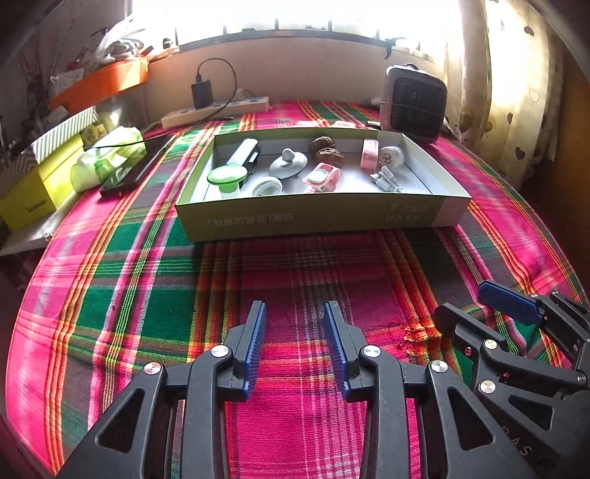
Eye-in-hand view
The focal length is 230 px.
What distance is the dark phone at (129,170) from the camera at? Tell me briefly. -> That's 0.281 metres.
For the small fan heater at (412,103) and the shallow cardboard box at (313,217), whose distance to the camera is larger? Tell me briefly. -> It's the small fan heater.
Need depth of the spot at (420,233) from the camera. Tell me briefly. -> I'd estimate 0.172 metres.
